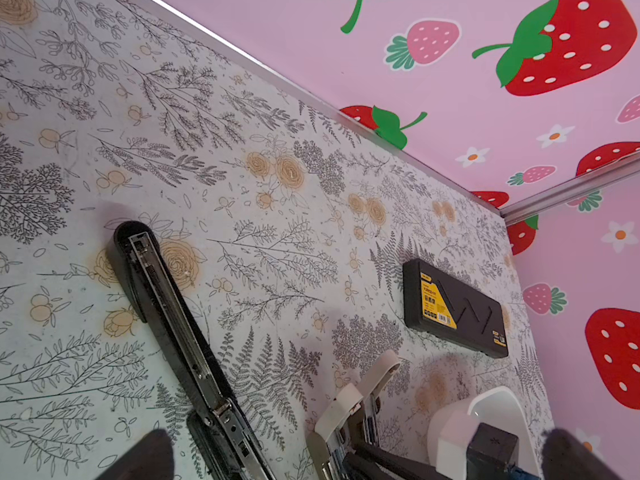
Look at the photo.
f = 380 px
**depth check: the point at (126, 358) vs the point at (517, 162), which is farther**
I'd go with the point at (517, 162).

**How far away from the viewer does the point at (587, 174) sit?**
The camera is 77.0 centimetres from the point at (587, 174).

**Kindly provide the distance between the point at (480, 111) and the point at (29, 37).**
The distance is about 56.2 centimetres.

